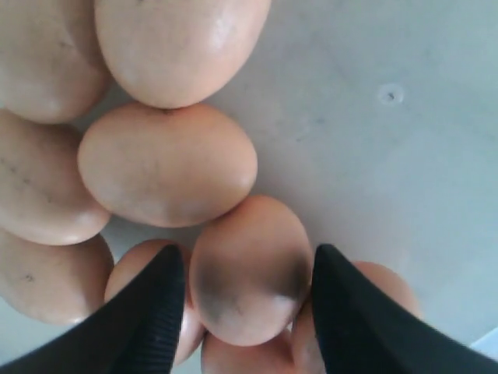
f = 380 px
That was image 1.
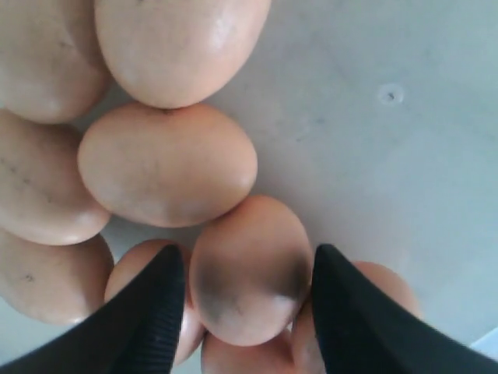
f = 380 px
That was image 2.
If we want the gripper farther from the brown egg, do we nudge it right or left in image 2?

Right.

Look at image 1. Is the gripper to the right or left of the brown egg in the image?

Right.

